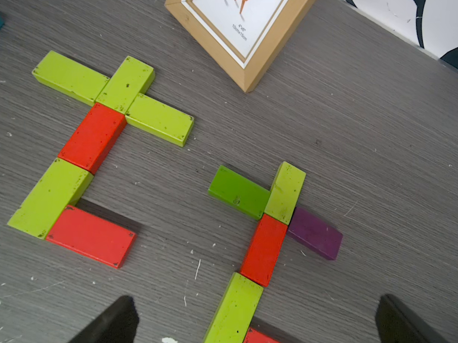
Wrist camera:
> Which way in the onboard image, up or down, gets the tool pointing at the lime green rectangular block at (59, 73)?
up
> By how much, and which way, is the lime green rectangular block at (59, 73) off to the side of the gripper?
20.0 centimeters left
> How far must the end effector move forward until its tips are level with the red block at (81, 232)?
9.8 centimeters
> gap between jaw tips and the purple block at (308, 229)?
17.2 centimeters
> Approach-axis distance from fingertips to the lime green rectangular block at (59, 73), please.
19.2 centimeters
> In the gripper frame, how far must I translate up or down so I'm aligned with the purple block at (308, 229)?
8.5 centimeters down
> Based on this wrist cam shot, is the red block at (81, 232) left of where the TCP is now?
yes
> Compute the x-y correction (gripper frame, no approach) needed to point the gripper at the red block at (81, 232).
15.0 centimeters left and 5.2 centimeters down
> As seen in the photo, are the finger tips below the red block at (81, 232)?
yes
